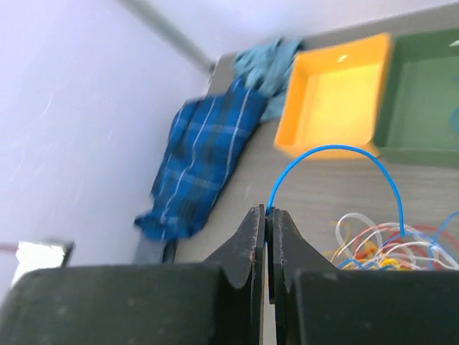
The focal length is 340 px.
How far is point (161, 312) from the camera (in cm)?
3.2
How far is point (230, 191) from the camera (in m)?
0.711
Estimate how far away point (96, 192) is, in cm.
75.2
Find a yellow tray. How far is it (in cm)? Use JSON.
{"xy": [336, 81], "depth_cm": 65.7}
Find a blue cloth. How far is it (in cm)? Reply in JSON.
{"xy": [213, 126], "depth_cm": 71.9}
